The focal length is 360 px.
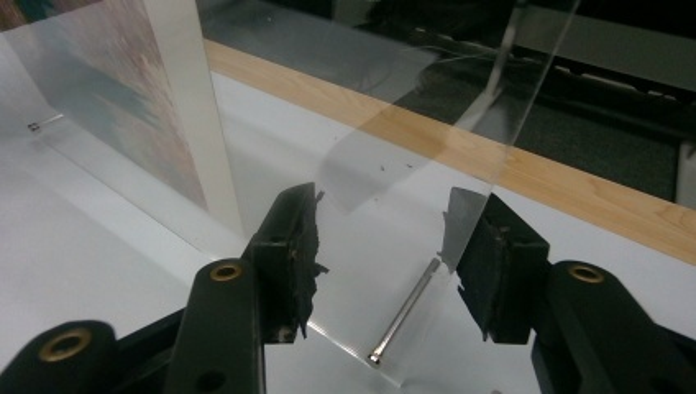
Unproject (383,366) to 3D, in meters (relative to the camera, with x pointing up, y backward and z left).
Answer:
(-0.084, -0.176, -0.018)

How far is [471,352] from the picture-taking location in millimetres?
182

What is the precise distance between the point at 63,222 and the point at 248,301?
235 millimetres

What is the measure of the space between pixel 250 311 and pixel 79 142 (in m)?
0.309

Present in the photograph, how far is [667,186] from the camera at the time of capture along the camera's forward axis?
1.225 metres

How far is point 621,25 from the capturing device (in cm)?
120.0

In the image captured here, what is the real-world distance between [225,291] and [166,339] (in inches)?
0.59

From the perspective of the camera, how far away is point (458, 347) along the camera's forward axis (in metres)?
0.183

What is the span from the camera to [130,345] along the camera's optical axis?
0.201 ft

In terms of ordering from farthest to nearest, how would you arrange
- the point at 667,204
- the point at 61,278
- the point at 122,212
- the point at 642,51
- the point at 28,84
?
1. the point at 642,51
2. the point at 28,84
3. the point at 667,204
4. the point at 122,212
5. the point at 61,278

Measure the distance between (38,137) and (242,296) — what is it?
13.00 inches

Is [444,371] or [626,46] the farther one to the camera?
[626,46]

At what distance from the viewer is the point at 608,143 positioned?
138.4 cm

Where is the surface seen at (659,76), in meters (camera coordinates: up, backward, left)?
(0.409, -1.204, -1.058)

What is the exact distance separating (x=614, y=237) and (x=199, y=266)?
0.270m

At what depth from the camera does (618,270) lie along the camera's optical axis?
0.724 feet

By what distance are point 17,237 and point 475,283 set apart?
0.884ft

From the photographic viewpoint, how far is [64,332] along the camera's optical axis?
2.19 inches

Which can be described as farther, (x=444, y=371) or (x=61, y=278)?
(x=61, y=278)

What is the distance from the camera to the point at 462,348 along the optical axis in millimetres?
183

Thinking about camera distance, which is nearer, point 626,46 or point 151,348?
point 151,348

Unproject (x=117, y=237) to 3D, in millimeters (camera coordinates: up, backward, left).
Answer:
(-26, -222, 144)

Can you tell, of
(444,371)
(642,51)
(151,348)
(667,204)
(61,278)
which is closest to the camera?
(151,348)
